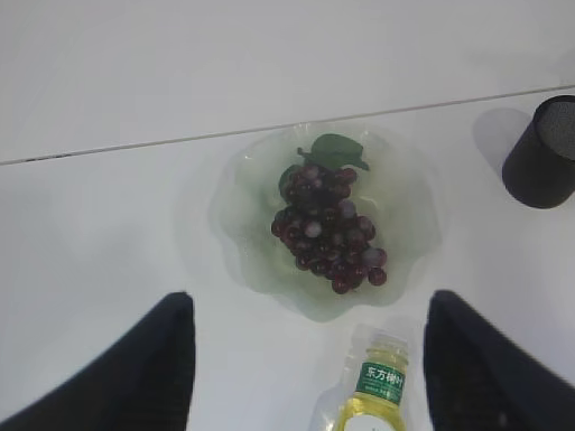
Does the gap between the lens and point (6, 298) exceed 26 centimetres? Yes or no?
yes
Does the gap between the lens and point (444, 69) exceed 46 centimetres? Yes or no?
yes
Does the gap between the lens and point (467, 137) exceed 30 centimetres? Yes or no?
yes
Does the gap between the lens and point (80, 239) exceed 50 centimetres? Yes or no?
yes
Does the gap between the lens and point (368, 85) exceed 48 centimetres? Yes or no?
yes
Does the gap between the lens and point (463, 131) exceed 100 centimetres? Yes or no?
no
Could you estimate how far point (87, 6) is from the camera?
75.9 centimetres
